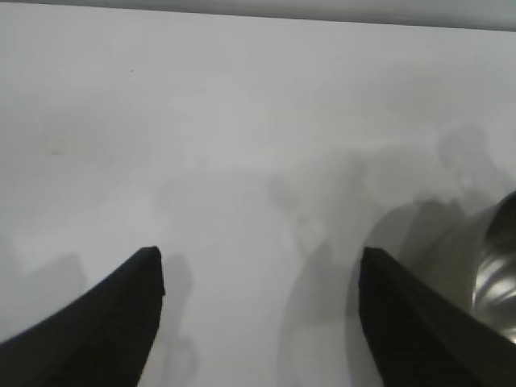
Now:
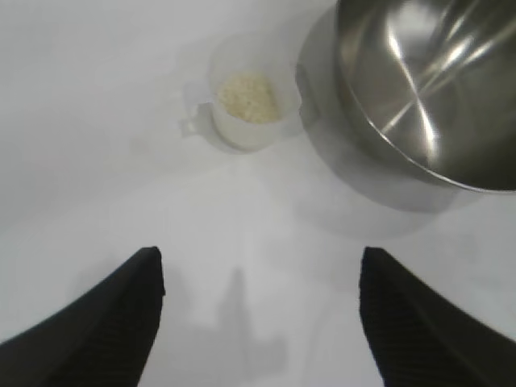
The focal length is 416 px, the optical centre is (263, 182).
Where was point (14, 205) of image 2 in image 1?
out of view
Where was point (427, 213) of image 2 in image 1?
out of view
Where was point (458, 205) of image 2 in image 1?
out of view
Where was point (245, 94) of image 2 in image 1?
out of view
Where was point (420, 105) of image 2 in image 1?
out of view
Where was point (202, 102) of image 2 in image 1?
out of view
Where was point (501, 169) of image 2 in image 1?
out of view
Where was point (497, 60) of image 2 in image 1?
out of view
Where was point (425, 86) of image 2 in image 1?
out of view
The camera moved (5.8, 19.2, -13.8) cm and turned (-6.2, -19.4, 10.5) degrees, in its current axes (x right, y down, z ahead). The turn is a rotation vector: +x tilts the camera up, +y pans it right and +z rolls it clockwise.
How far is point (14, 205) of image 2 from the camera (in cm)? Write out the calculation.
In image 1: out of view, so can't triangulate
Depth by eye ≈ 31.4 cm
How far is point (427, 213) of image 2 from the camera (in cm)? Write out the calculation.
In image 1: out of view, so can't triangulate
Depth by eye ≈ 36.5 cm
